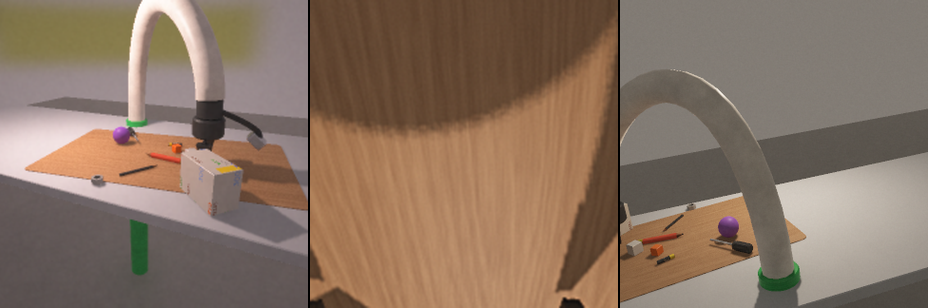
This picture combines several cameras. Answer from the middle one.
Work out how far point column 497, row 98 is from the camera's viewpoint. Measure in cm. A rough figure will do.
9cm.
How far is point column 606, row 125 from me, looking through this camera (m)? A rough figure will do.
0.09m.
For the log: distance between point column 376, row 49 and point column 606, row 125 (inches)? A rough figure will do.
2in.
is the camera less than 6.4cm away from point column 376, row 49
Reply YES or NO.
NO.
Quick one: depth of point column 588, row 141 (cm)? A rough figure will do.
9cm.
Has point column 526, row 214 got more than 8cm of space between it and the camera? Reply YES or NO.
YES.
